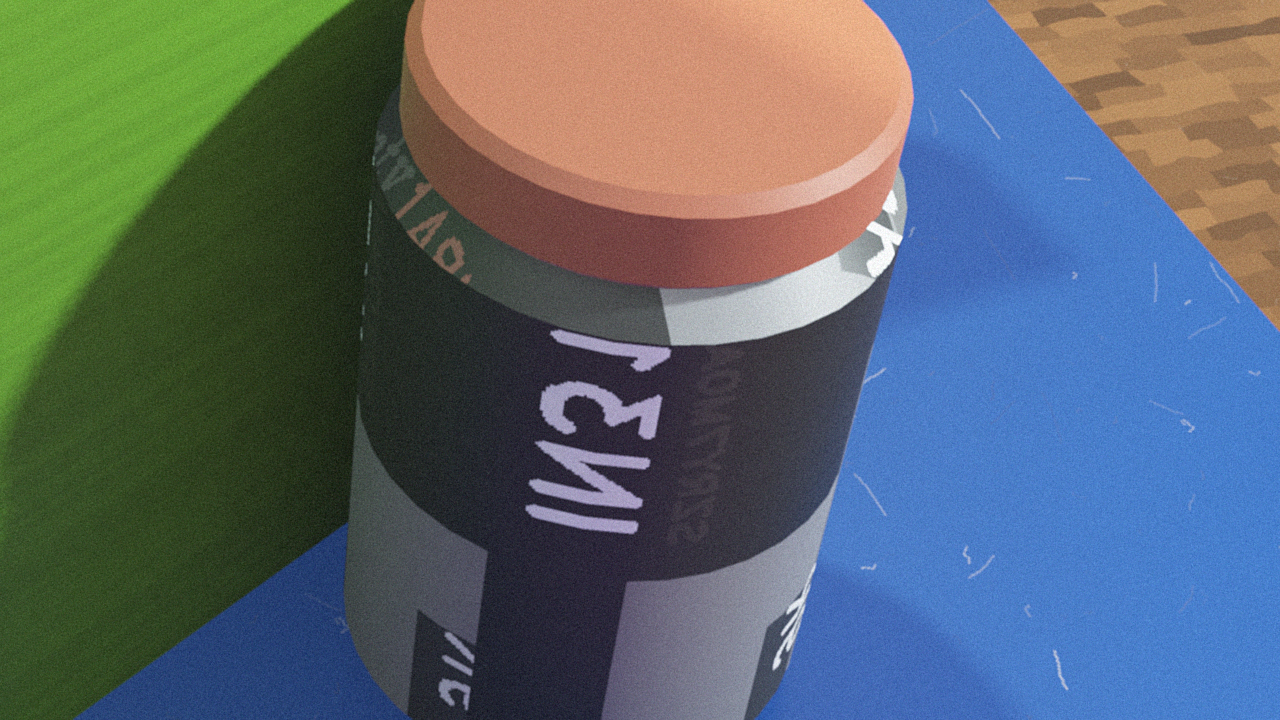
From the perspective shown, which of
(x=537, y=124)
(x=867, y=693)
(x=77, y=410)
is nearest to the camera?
(x=537, y=124)

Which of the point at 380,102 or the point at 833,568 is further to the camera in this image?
the point at 833,568

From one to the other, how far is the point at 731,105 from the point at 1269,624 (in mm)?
161

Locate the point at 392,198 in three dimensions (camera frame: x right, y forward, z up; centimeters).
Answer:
(-3.2, 31.0, 2.1)

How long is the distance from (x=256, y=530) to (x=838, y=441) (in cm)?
9.7

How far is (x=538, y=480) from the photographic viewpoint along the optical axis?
315 mm

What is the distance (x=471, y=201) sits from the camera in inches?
11.69

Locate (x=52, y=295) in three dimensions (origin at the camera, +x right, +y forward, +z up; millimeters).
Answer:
(-74, 302, 8)

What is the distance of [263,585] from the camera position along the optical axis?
38.4 cm

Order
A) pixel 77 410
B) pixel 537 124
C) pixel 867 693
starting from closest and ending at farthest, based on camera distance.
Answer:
1. pixel 537 124
2. pixel 77 410
3. pixel 867 693

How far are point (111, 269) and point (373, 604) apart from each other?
2.87 inches

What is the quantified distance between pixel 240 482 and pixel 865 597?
0.352ft

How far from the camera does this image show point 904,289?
46.0 centimetres

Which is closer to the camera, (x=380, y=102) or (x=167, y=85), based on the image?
(x=167, y=85)

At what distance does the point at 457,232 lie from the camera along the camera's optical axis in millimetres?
303

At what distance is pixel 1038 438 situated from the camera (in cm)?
43.4

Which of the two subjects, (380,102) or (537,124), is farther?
(380,102)

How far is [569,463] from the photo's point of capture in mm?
312

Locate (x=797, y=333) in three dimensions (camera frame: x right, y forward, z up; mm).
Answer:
(20, 304, 3)

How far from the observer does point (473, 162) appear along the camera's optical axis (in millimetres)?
293

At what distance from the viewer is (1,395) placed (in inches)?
11.99

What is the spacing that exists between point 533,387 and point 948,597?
0.401 ft

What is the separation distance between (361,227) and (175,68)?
0.193 ft
